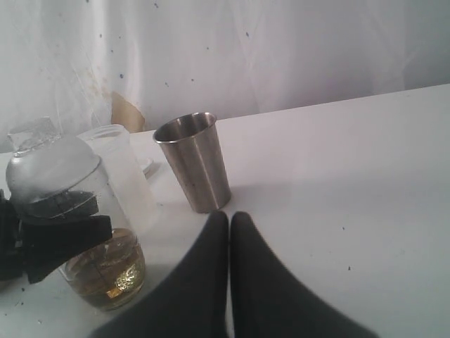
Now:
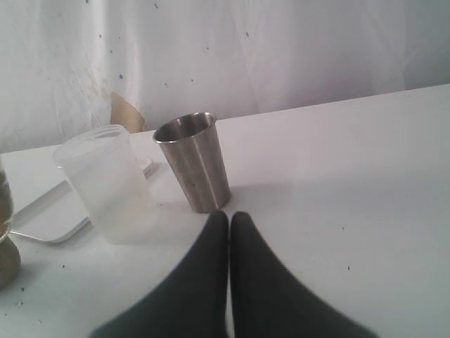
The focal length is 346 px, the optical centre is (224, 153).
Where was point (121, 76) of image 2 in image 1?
[121, 75]
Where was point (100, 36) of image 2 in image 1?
[100, 35]
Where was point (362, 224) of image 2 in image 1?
[362, 225]
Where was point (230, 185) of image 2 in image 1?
[231, 185]
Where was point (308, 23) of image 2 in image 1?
[308, 23]
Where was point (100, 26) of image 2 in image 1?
[101, 25]
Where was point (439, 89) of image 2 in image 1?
[439, 89]
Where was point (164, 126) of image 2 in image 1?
[164, 126]
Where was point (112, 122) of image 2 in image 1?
[112, 121]
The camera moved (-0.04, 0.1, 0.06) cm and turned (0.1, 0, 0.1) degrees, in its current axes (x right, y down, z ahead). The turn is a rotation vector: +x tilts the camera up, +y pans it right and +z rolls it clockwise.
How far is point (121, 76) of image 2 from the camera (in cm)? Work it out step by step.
Match in image 1: (121, 75)
Lens distortion: small
Corrected for the turn = (121, 75) rotated by (-0.1, 0, -0.1) degrees = (121, 76)
Parallax in x = 121 − 121 = 0 px, too small to triangulate
Depth ≈ 86.9 cm
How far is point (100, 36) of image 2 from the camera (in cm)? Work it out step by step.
Match in image 1: (100, 35)
Lens distortion: small
Corrected for the turn = (100, 35) rotated by (-0.1, 0, -0.1) degrees = (100, 36)
Parallax in x = 100 − 100 = 0 px, too small to triangulate
Depth ≈ 83.1 cm
